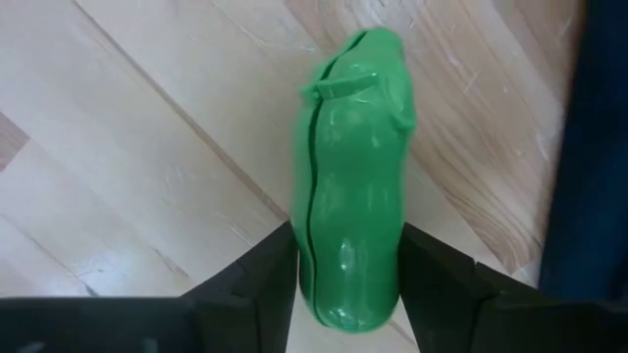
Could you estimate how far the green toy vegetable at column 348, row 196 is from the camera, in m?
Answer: About 0.083 metres.
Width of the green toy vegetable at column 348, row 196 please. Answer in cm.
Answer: About 3.1 centimetres, judging by the image.
